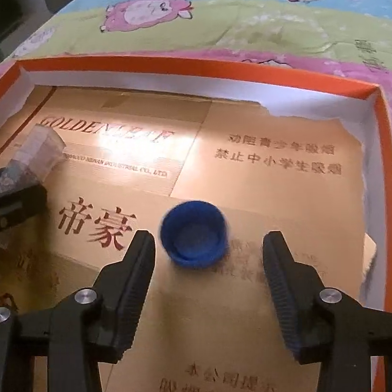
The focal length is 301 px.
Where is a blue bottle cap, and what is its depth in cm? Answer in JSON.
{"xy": [195, 234], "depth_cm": 13.8}
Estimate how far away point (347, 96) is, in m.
0.173
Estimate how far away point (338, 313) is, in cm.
6.9
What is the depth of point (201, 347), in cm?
11.2
